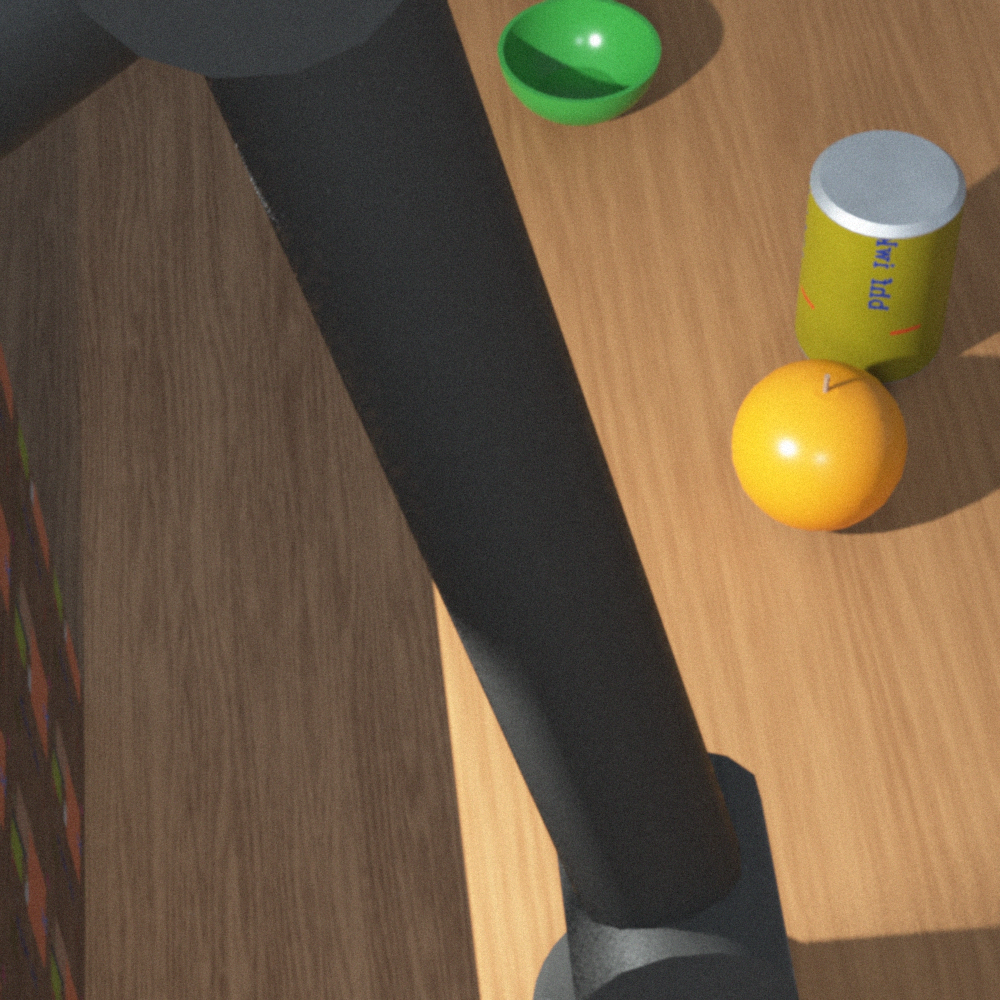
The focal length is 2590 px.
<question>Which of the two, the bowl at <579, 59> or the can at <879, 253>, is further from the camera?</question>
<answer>the bowl</answer>
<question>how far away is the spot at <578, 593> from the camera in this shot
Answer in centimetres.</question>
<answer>approx. 77.8 cm</answer>
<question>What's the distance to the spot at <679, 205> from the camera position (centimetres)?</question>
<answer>approx. 137.9 cm</answer>
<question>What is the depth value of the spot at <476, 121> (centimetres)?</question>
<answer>approx. 65.4 cm</answer>
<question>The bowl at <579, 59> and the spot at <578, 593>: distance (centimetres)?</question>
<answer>approx. 72.3 cm</answer>
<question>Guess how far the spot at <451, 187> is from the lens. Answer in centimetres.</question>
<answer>approx. 65.2 cm</answer>
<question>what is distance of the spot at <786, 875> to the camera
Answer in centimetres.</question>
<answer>approx. 111.3 cm</answer>
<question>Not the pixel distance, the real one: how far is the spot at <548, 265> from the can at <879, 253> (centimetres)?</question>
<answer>approx. 20.3 cm</answer>
